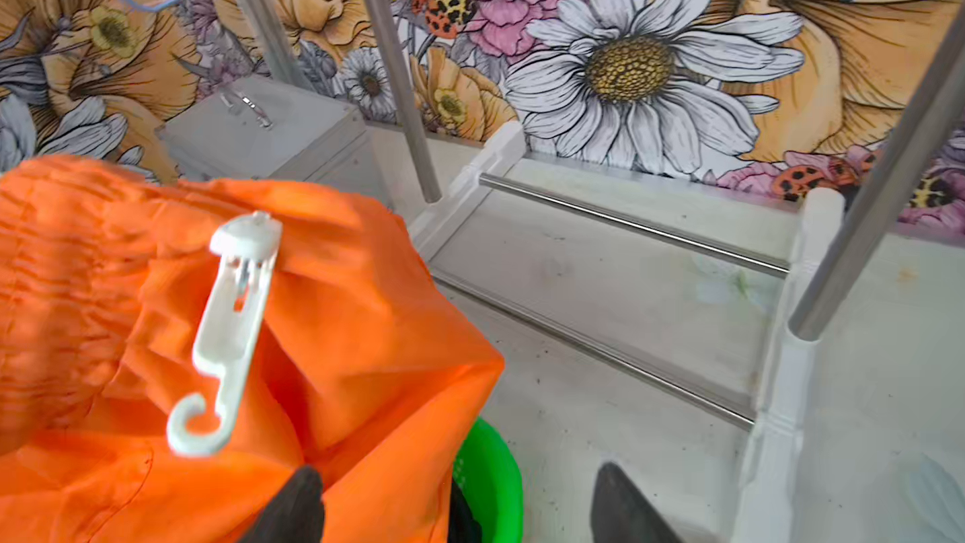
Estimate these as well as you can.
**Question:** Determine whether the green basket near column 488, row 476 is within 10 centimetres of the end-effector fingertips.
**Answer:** no

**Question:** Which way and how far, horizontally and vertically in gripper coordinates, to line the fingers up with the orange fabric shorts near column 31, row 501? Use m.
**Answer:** Move the gripper 0.231 metres to the left and 0.144 metres down.

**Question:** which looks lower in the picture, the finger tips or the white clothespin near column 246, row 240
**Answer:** The finger tips are lower in the picture.

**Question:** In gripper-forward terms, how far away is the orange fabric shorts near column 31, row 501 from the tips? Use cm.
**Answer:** About 9.2 centimetres along the axis.

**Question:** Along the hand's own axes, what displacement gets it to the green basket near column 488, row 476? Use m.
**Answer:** The hand-frame displacement from the fingertips to the green basket near column 488, row 476 is 0.021 metres to the right, 0.198 metres down and 0.148 metres forward.

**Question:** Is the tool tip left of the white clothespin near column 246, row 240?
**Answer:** no

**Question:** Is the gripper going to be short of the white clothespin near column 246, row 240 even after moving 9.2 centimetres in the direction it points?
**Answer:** no

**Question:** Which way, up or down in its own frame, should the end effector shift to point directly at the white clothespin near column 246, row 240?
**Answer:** In gripper coordinates, the vertical direction toward the white clothespin near column 246, row 240 is up.

